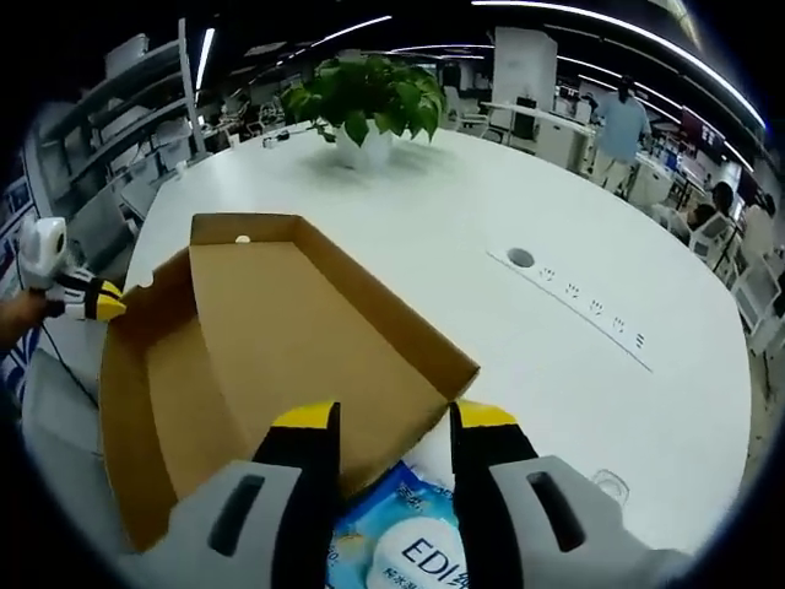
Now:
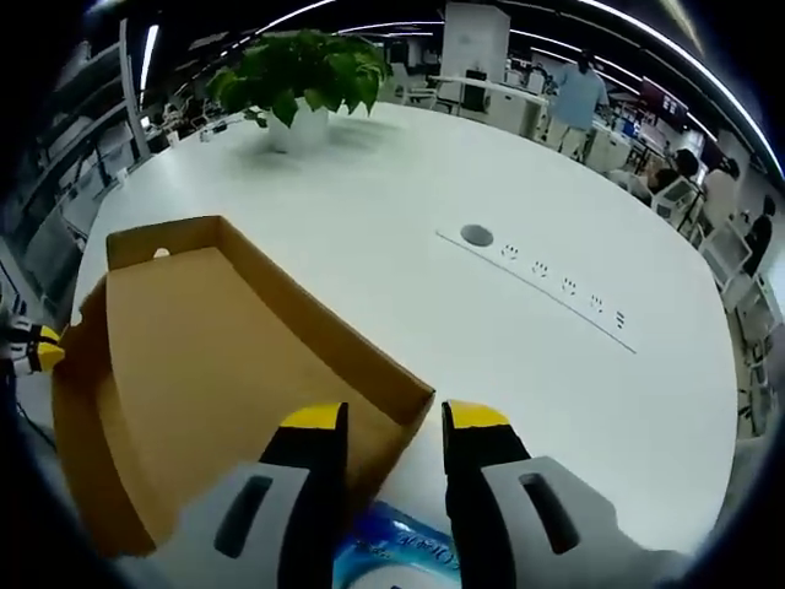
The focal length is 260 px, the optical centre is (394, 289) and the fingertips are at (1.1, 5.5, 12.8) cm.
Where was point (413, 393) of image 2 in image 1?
[463, 368]
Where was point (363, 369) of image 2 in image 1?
[424, 349]
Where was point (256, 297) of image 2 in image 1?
[333, 288]
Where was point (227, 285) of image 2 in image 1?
[305, 275]
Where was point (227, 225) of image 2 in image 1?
[307, 224]
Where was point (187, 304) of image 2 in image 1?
[270, 283]
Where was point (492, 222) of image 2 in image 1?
[534, 246]
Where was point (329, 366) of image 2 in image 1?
[394, 347]
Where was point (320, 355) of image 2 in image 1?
[388, 338]
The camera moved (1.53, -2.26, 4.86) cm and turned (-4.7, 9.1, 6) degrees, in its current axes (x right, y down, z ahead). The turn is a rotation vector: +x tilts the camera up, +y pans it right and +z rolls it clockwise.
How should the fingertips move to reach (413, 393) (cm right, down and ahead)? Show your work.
In image 1: (463, 368)
Lens distortion: small
With the camera's turn undone = (463, 368) rotated by (4.7, -9.1, -6) degrees = (426, 338)
Parallax in y = 338 - 393 = -55 px
Pixels from centre = 338 - 289 = 49 px
Depth = (focal length · move down - pixels from centre · move ahead) / parallax = (260 · (-2.26) - 49 · 4.86) / (-55) = (-587.6 - 238.14) / (-55) = -825.74 / (-55) = 15.0 cm
Right of the camera ≈ 1.2 cm
Down from the camera ≈ 6.4 cm
From the fingertips = (right, down, depth) - fingertips = (1.2, 6.4, 15.0) - (1.1, 5.5, 12.8) = (0.1, 0.9, 2.2) cm
Would closing now pinch that exact spot? no
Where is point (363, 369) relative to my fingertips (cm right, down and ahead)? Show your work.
In image 1: (424, 349)
Lens distortion: small
With the camera's turn undone = (424, 349) rotated by (4.7, -9.1, -6) degrees = (387, 325)
Parallax in y = 325 - 369 = -44 px
Pixels from centre = 325 - 289 = 36 px
Depth = (focal length · move down - pixels from centre · move ahead) / parallax = (260 · (-2.26) - 36 · 4.86) / (-44) = (-587.6 - 174.96) / (-44) = -762.56 / (-44) = 17.3 cm
Right of the camera ≈ -2.1 cm
Down from the camera ≈ 5.6 cm
From the fingertips = (right, down, depth) - fingertips = (-2.1, 5.6, 17.3) - (1.1, 5.5, 12.8) = (-3.2, 0.1, 4.5) cm
Would closing now pinch that exact spot? no
